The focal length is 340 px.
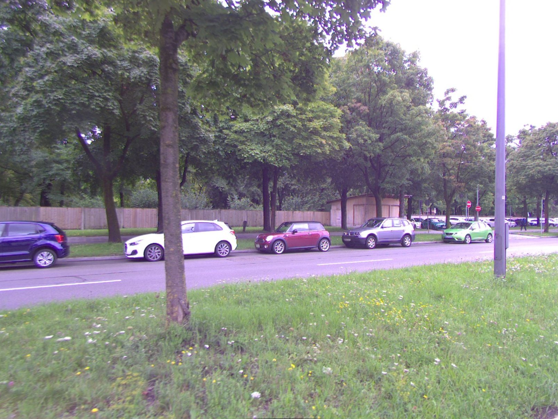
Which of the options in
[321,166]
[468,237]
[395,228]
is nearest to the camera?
[395,228]

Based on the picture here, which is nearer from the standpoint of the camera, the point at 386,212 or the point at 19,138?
the point at 19,138

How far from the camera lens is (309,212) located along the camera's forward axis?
4238 cm

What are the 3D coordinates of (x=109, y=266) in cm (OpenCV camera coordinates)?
(-519, 169, 1066)

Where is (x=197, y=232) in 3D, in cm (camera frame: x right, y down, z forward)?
(-316, 87, 1347)

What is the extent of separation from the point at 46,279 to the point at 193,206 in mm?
26887

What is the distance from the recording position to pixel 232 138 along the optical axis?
17.3 m

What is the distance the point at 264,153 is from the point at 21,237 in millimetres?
9703

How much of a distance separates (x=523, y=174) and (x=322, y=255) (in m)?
31.8

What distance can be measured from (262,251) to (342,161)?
532 inches

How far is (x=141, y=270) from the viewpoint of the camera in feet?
31.2

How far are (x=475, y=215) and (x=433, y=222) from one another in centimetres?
691

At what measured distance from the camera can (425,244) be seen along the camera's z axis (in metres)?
18.8

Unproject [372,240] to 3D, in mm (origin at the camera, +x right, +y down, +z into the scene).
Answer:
(4960, 1543, 17996)

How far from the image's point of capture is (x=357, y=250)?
15.3m

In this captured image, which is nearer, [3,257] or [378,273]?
[378,273]

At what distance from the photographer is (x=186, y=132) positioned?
13325mm

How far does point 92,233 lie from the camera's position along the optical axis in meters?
20.7

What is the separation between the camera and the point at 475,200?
42.3 m

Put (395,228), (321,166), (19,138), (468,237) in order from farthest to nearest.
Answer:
(321,166) → (468,237) → (395,228) → (19,138)

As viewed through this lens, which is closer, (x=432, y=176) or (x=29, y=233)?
(x=29, y=233)

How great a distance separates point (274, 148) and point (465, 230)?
545 inches

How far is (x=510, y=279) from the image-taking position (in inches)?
241
